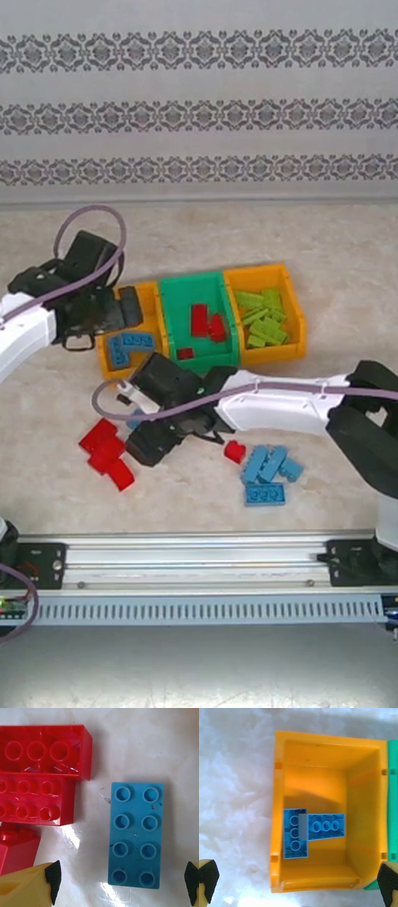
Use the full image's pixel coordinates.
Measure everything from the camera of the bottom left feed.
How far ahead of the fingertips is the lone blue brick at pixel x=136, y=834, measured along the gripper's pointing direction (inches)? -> About 0.5 in.
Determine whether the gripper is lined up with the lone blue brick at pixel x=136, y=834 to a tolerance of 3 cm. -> Yes.
